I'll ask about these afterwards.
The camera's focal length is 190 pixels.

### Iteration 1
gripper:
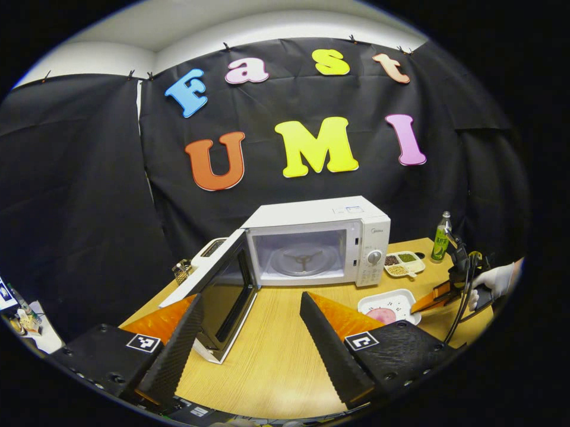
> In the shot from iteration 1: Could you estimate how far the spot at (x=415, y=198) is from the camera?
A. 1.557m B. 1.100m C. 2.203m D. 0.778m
D.

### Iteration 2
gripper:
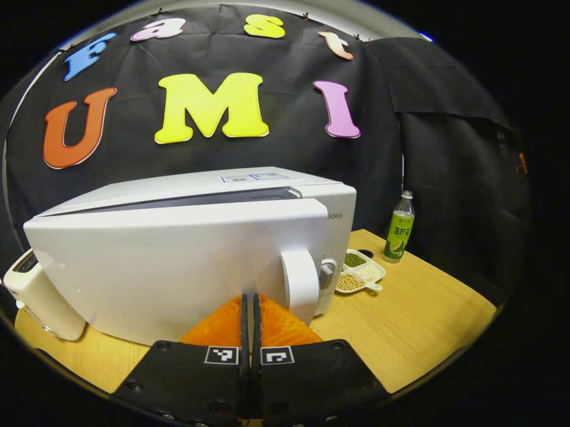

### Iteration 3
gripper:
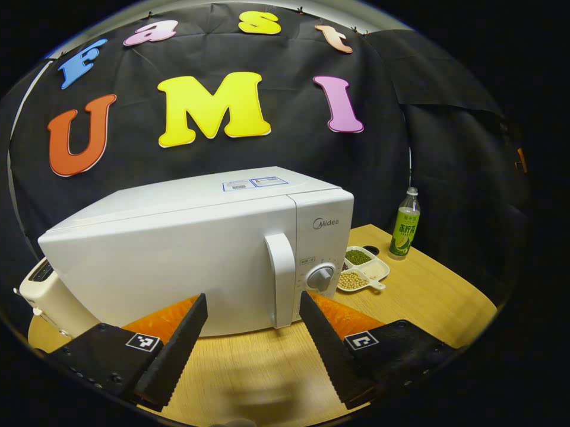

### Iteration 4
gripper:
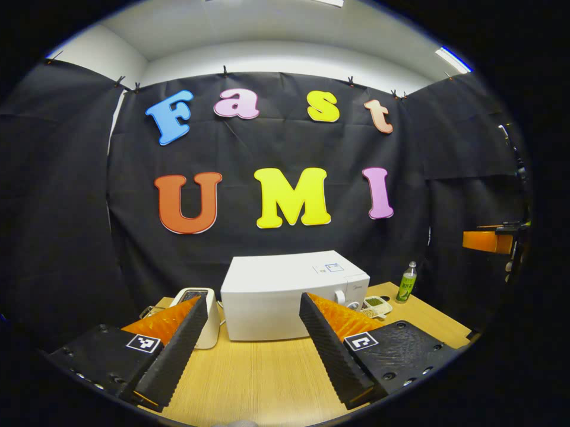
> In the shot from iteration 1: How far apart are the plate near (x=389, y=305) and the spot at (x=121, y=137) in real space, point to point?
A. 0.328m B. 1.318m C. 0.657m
B.
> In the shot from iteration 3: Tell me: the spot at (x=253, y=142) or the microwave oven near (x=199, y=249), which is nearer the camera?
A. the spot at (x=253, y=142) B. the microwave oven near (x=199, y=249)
B.
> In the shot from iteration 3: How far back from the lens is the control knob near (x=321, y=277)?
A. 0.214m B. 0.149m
A.
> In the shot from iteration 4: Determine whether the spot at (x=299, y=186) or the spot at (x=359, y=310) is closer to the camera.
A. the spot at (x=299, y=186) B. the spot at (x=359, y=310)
B.
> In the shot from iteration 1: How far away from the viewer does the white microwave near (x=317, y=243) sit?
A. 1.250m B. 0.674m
B.
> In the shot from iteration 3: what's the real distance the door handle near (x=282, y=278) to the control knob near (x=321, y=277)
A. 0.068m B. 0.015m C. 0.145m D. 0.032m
A.
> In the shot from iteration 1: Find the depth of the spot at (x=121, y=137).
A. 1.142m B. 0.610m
B.
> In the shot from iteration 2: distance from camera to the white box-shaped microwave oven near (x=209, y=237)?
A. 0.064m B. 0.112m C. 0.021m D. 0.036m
B.
